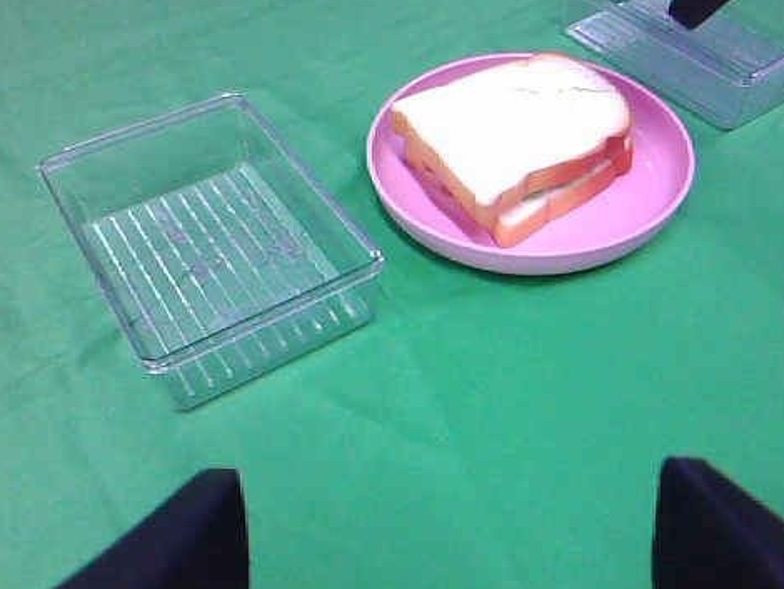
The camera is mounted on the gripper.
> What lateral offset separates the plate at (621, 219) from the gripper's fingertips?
right 0.118 m
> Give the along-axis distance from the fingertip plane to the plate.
0.406 m
